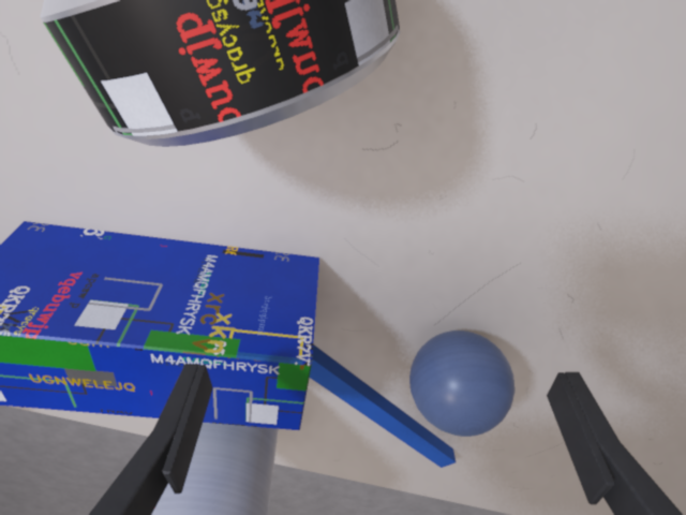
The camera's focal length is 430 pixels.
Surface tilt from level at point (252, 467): 90°
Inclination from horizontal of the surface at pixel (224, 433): 90°
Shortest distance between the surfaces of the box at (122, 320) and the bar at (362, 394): 1.6 cm
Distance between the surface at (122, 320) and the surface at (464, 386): 16.0 cm
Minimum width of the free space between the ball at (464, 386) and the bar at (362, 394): 4.0 cm
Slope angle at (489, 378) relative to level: 62°
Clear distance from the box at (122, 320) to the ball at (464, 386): 5.9 cm
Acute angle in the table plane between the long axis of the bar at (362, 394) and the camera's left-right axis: 50°
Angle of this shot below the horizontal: 51°
